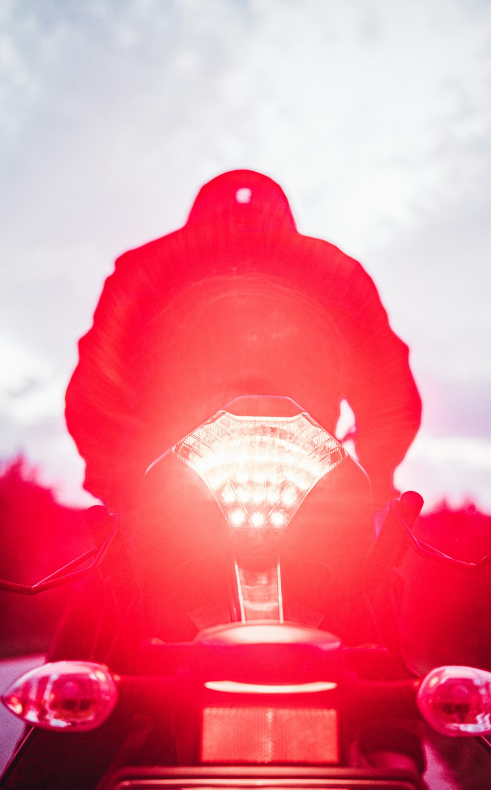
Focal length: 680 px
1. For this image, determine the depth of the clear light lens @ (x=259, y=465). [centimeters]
It's roughly 66.6 centimeters from the lens.
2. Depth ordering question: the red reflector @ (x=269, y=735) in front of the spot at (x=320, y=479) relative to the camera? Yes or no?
yes
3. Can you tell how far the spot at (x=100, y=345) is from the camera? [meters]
It's about 0.925 meters away.
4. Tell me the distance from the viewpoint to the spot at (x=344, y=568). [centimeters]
Estimated at 65.8 centimeters.
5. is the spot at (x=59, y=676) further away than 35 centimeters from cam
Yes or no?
yes
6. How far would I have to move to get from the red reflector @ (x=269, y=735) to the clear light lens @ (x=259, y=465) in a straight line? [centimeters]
About 24.6 centimeters, straight-line.
